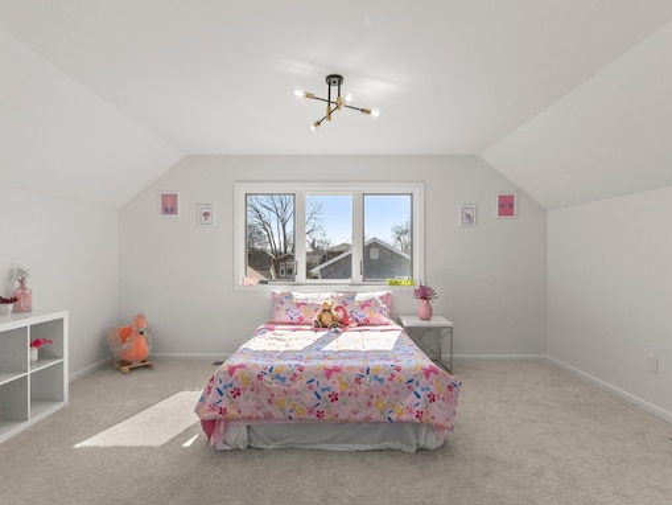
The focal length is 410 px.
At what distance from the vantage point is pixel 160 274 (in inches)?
184

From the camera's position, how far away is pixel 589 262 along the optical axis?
13.0 ft

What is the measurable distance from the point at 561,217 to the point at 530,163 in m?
0.80

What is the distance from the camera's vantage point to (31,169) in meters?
3.17

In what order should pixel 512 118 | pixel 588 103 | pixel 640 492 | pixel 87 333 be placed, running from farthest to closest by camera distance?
pixel 87 333 → pixel 512 118 → pixel 588 103 → pixel 640 492

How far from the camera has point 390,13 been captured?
6.77 feet

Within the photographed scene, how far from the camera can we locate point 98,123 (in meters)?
3.26

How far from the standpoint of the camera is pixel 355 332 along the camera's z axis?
3.80 m

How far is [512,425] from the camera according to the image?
2.91 meters

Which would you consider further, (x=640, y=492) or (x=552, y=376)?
(x=552, y=376)

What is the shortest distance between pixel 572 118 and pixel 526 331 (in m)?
2.51

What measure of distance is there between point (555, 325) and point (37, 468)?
4708mm

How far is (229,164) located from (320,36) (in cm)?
273

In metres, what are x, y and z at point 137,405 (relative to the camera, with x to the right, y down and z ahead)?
(-1.60, 1.23, 3.24)

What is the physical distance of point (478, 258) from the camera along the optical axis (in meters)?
4.71

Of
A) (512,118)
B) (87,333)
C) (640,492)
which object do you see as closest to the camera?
(640,492)

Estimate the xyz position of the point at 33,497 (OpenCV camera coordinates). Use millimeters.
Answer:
(-1503, 1217, 1973)

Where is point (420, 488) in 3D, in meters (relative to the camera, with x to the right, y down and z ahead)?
(0.44, 1.23, 2.11)

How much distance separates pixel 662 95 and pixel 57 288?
480cm

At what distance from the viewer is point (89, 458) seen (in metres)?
2.37

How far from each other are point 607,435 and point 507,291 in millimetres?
2106

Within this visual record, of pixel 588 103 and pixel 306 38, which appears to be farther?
pixel 588 103
